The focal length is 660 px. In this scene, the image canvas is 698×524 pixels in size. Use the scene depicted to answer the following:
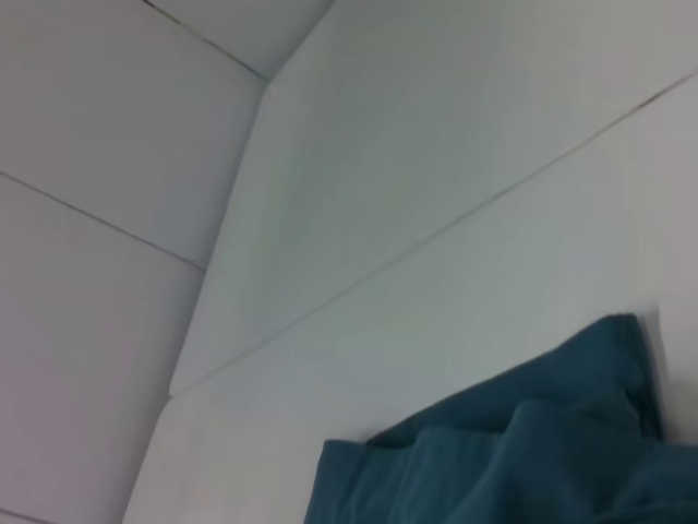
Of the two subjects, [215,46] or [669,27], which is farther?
[215,46]

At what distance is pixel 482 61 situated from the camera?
0.523 m

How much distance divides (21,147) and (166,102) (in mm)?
236

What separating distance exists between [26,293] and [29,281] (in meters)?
0.017

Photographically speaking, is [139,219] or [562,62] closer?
[562,62]

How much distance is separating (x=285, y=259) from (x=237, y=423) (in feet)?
0.587

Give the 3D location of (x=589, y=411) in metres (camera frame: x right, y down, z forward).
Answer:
(0.095, 0.059, 0.271)

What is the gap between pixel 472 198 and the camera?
0.447 m

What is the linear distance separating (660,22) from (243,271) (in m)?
0.562

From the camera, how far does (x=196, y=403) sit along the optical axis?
750mm

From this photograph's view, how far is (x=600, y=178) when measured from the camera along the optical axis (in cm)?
35.2

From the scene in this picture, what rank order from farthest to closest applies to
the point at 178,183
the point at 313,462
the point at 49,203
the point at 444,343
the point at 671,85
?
the point at 178,183
the point at 49,203
the point at 313,462
the point at 444,343
the point at 671,85

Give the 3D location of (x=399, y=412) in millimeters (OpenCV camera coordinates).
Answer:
(27, 91, 410)

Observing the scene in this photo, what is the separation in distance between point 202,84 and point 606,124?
33.76 inches

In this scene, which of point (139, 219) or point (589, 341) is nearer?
point (589, 341)

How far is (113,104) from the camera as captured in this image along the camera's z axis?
0.993 m

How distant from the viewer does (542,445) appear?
9.72 inches

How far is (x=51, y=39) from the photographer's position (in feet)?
3.168

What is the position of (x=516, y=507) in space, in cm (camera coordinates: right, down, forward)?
(5.8, 8.8, 24.2)

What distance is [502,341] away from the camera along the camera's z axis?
0.359 m

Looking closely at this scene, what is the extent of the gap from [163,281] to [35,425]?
25.1 centimetres

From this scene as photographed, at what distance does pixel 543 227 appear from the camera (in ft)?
1.224

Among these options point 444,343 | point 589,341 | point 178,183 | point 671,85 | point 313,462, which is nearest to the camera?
point 589,341
